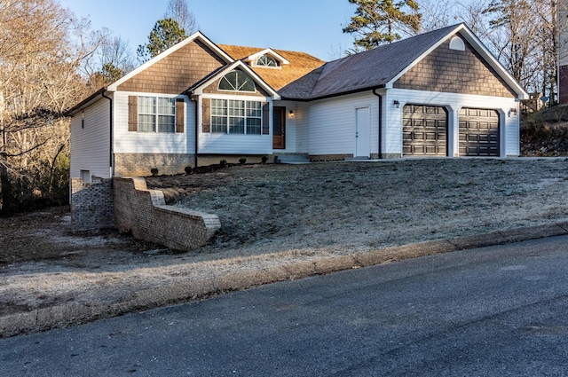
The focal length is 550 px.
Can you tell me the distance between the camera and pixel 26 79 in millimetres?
29375

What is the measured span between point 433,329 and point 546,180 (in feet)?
35.0

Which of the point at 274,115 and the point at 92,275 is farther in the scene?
the point at 274,115

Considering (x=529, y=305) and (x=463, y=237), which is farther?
(x=463, y=237)

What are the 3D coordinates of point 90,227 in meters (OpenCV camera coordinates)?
(-7.29, 1.47, 20.94)

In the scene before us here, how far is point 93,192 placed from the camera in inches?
833

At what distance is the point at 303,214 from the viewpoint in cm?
1291

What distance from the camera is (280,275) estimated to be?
7.55 m

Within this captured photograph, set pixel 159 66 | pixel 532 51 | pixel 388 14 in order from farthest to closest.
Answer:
1. pixel 388 14
2. pixel 532 51
3. pixel 159 66

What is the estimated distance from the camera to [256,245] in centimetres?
1047

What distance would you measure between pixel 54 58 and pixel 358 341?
33.4 metres

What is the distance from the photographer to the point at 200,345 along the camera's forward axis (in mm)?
4930

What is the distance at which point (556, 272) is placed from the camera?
21.6 feet

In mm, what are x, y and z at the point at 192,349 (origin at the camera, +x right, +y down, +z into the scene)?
(-799, 1404, 4820)

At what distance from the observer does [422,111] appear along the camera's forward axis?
2344 cm

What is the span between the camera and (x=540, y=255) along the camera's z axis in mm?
7609

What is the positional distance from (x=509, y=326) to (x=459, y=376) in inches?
46.9

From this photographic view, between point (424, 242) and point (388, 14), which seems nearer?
point (424, 242)

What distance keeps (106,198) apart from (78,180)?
1204 millimetres

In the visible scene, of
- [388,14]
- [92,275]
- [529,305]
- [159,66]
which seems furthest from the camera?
[388,14]

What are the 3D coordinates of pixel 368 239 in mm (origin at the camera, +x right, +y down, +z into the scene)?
(1449, 880, 9477)

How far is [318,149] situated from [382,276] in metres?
18.9

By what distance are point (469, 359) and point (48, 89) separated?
33.0m
